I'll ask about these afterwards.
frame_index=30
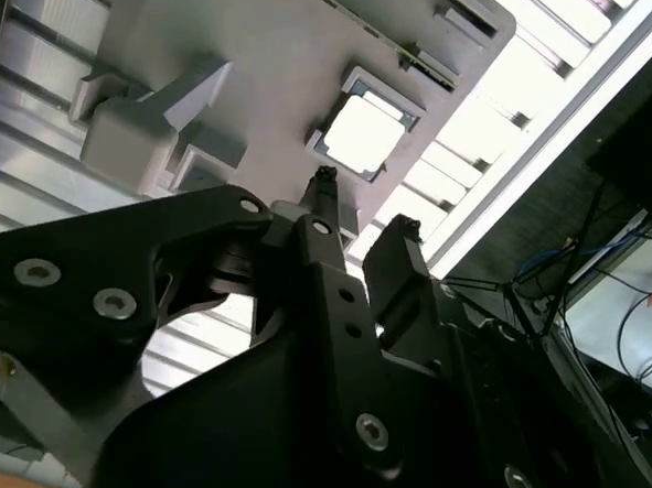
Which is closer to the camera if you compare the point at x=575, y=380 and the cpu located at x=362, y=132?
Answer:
cpu located at x=362, y=132
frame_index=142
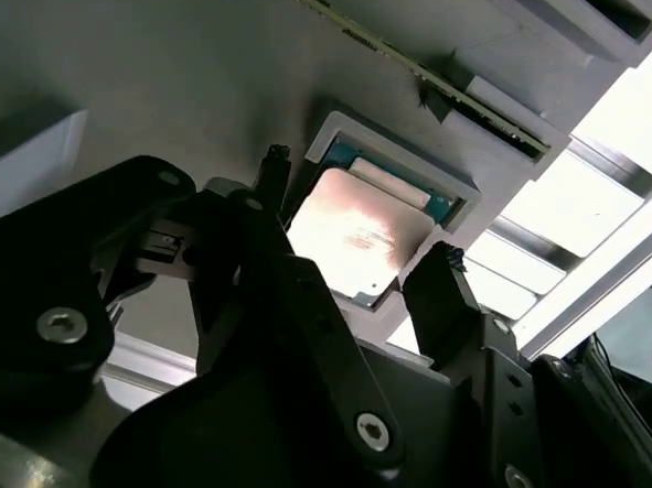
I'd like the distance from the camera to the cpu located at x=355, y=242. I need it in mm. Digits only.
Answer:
149
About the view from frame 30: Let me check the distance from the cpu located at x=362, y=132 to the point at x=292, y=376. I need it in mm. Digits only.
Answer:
235
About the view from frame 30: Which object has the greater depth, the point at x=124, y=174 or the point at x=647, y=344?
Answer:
point at x=647, y=344
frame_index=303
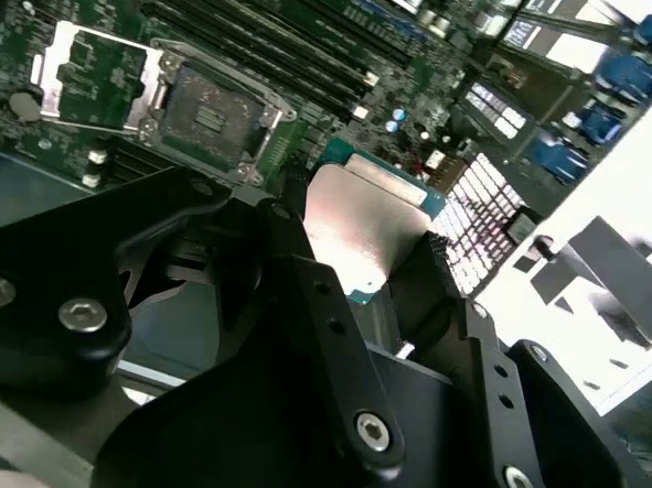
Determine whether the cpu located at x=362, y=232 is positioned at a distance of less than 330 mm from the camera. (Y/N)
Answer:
Y
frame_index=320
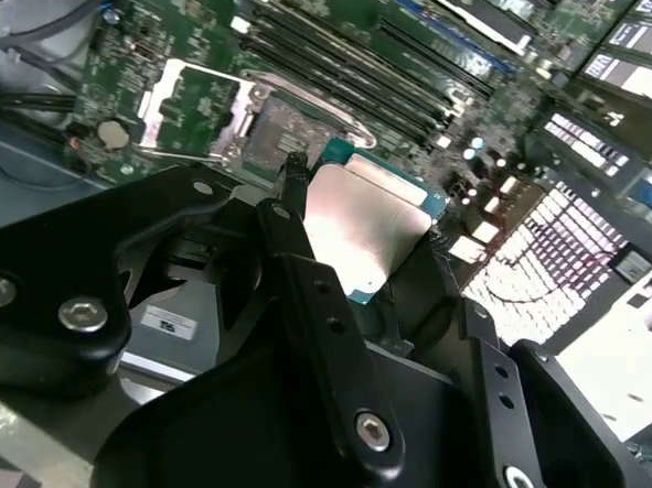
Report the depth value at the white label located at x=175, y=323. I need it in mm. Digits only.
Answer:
253
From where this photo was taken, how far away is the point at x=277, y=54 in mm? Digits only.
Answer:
278
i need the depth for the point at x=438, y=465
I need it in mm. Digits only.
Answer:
69
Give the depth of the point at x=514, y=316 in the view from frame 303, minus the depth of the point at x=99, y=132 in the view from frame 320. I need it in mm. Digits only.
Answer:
134
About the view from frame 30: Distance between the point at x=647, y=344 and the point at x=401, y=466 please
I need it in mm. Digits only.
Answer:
1662
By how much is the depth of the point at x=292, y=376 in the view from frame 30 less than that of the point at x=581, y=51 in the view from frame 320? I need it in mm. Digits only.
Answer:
207
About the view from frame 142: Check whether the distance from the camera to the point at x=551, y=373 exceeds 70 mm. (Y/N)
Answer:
Y
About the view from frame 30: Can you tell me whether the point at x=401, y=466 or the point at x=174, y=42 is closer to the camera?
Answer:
point at x=401, y=466
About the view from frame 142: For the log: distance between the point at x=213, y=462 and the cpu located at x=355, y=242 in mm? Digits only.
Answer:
100
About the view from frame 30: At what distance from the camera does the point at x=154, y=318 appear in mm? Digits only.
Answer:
70
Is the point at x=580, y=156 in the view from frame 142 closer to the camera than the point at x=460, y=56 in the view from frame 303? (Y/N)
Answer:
Y
